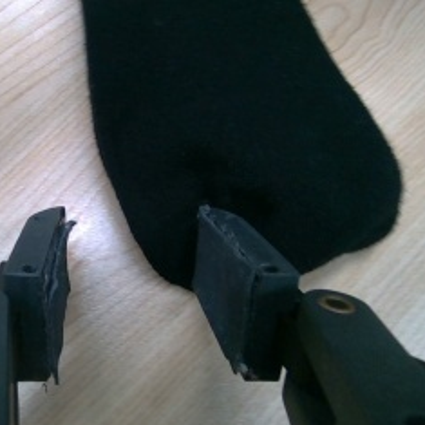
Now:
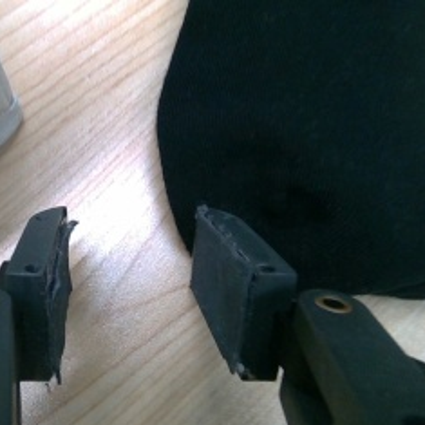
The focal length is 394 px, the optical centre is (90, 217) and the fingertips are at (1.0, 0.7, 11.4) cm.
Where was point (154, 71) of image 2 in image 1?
[55, 83]
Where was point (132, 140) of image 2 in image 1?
[30, 152]
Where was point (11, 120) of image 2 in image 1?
out of view
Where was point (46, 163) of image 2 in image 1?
out of view
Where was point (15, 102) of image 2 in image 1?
out of view
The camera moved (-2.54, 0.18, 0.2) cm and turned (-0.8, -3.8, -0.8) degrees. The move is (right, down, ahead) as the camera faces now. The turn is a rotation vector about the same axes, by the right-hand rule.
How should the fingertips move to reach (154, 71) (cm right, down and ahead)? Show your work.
Match in image 1: (55, 83)
Lens distortion: small
With the camera's turn undone = (55, 83) rotated by (0.8, 3.8, 0.8) degrees = (83, 77)
Parallax in x = 83 − 154 = -71 px
Pixels from centre = 83 − 90 = -7 px
Depth = (focal length × move right − pixels from centre × move ahead) ÷ parallax = (394 × (-2.54) − (-7) × 0.2) ÷ (-71) = (-1000.76 − (-1.4)) ÷ (-71) = -999.36 ÷ (-71) = 14.1 cm
Right of the camera = (x − centre x) × depth ÷ focal length = (154 − 90) × 14.1 ÷ 394 = 2.3 cm
Down from the camera = (y − centre y) × depth ÷ focal length = (71 − 217) × 14.1 ÷ 394 = -5.2 cm
From the fingertips = (right, down, depth) − fingertips = (2.3, -5.2, 14.1) − (1.0, 0.7, 11.4) = (1.3, -5.9, 2.7) cm
Between the fingers? no
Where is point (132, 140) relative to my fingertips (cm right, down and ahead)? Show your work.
Match in image 1: (30, 152)
Lens distortion: small
With the camera's turn undone = (30, 152) rotated by (0.8, 3.8, 0.8) degrees = (57, 146)
Parallax in x = 57 − 132 = -75 px
Pixels from centre = 57 − 90 = -33 px
Depth = (focal length × move right − pixels from centre × move ahead) ÷ parallax = (394 × (-2.54) − (-33) × 0.2) ÷ (-75) = (-1000.76 − (-6.6)) ÷ (-75) = -994.16 ÷ (-75) = 13.3 cm
Right of the camera = (x − centre x) × depth ÷ focal length = (132 − 90) × 13.3 ÷ 394 = 1.4 cm
Down from the camera = (y − centre y) × depth ÷ focal length = (140 − 217) × 13.3 ÷ 394 = -2.6 cm
From the fingertips = (right, down, depth) − fingertips = (1.4, -2.6, 13.3) − (1.0, 0.7, 11.4) = (0.4, -3.3, 1.9) cm
Between the fingers? no
